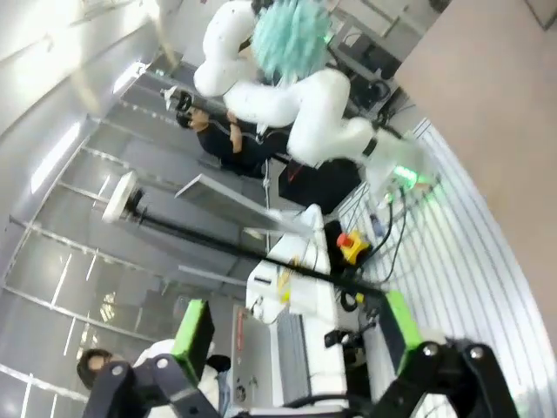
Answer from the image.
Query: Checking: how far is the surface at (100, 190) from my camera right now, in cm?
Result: 280 cm
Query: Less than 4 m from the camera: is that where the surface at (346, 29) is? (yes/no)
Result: Yes
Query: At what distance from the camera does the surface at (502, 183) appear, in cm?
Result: 46 cm
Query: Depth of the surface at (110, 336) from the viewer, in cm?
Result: 213 cm
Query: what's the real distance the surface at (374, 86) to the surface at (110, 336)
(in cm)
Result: 286 cm
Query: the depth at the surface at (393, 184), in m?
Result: 0.86 m
